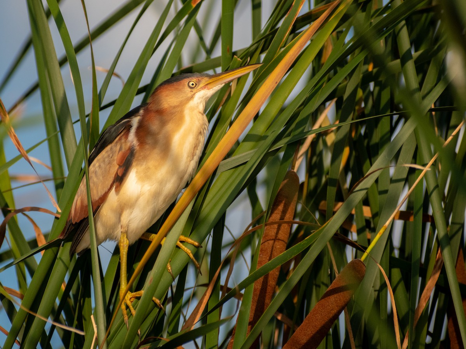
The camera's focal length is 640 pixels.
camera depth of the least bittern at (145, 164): 489 millimeters
